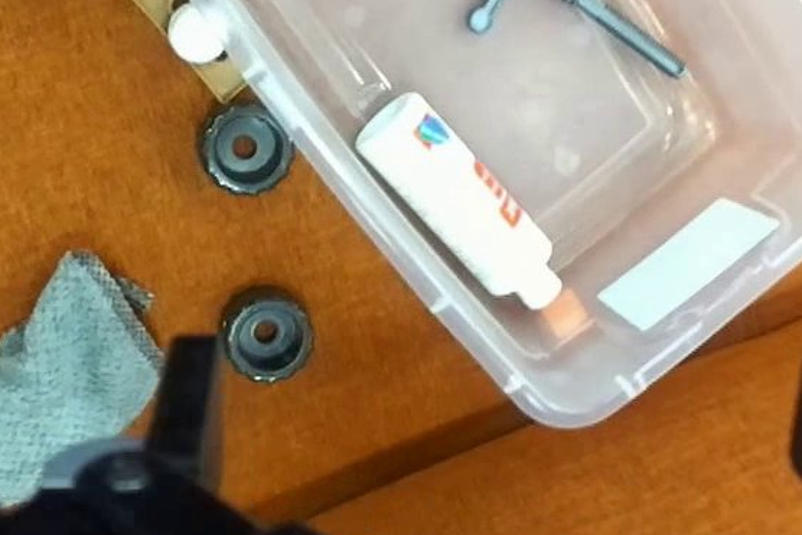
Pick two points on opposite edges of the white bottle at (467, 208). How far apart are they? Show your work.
Actual size ≈ 16.7 cm
Opposite edges: (378, 113), (554, 301)
Size in the image = √((554 - 378)² + (301 - 113)²) = 258 px
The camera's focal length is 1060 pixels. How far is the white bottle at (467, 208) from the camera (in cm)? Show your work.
Distance from the camera = focal length × actual size / size in the image = 1060 × 16.7 / 258 = 68.6 cm
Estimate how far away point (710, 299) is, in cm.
63.0
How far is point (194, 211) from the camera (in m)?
0.668
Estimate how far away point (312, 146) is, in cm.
55.2
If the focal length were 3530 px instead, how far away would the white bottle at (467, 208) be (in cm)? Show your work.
Distance from the camera = focal length × actual size / size in the image = 3530 × 16.7 / 258 = 228.5 cm
